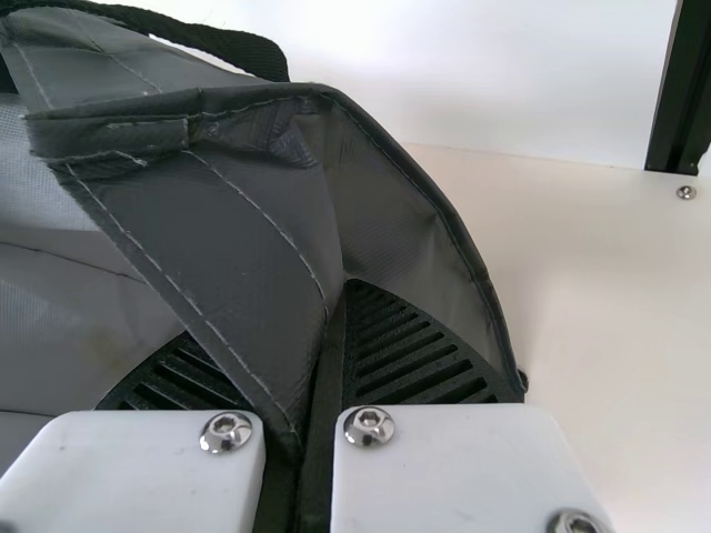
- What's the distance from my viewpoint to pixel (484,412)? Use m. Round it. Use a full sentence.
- Relative to the camera, pixel (484,412) sits at a depth of 0.07 meters.
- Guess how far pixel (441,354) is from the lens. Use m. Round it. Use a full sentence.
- Along the camera's viewing axis, pixel (441,354) is 0.09 meters out.
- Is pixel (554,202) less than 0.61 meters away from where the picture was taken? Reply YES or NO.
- YES
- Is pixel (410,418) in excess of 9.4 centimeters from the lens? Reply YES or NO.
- NO
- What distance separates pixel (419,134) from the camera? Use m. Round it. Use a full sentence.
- The range from the camera to pixel (419,134) is 0.51 meters.
